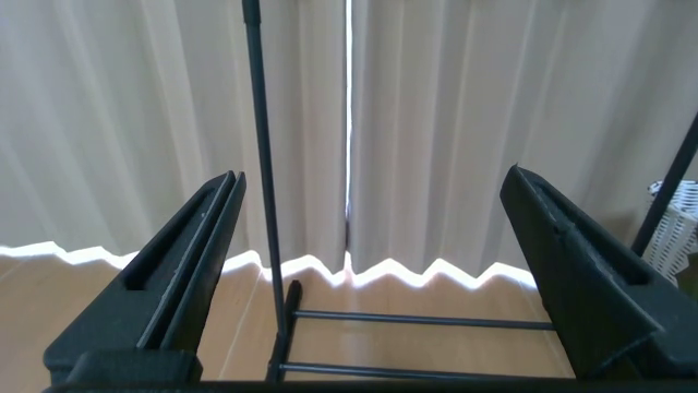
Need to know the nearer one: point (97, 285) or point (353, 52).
Between point (97, 285) and point (353, 52), the one closer to the camera is point (353, 52).
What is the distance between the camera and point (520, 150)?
Point (520, 150) lies at roughly 88.7 cm from the camera.
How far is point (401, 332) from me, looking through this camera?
The depth of point (401, 332) is 93.3 cm.
